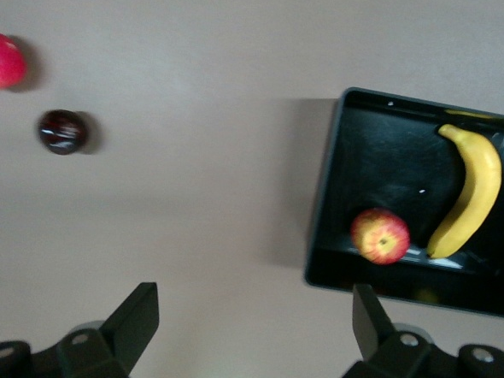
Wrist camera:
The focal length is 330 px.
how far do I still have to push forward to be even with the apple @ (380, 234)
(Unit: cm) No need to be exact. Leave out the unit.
26
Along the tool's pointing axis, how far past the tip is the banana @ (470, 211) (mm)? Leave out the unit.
282
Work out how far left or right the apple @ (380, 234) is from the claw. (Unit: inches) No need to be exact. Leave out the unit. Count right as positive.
6
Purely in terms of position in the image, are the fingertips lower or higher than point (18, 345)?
higher
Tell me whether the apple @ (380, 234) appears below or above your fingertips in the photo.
above
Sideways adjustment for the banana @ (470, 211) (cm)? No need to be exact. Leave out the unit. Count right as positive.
27
